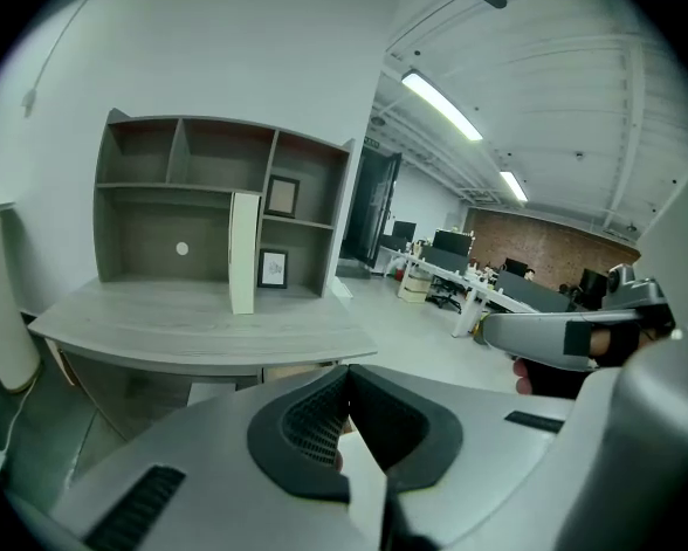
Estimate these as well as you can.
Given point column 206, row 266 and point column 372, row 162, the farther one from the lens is point column 372, row 162.
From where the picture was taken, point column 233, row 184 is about 52.9 centimeters away.
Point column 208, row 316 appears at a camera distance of 39.6 centimeters.
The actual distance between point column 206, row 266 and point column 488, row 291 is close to 239.3 centimeters.
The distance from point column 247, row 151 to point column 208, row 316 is 56.3 centimeters.
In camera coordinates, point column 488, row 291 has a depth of 165.1 centimeters.
